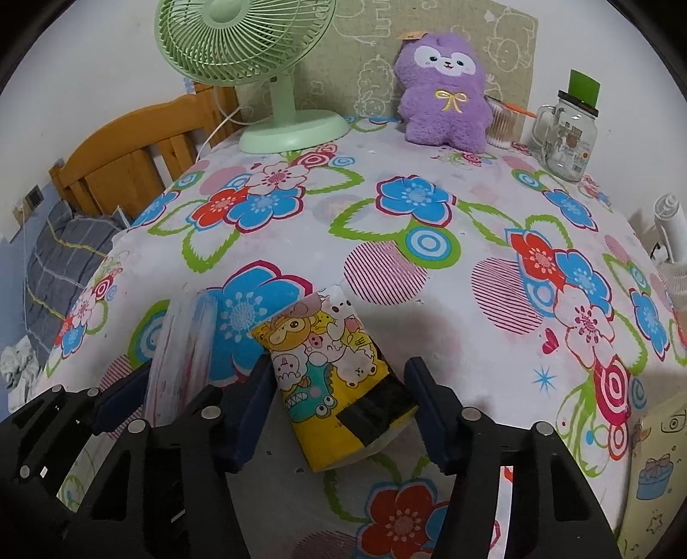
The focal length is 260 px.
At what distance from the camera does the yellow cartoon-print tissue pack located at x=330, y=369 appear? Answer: 4.2 inches
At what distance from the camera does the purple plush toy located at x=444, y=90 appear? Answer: 9.9 inches
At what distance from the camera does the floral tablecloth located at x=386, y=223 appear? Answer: 7.9 inches
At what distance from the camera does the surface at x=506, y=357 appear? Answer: 5.0 inches
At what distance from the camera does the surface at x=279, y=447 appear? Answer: 4.2 inches
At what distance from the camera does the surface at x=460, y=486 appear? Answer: 1.9 inches
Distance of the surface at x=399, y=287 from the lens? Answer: 6.3 inches
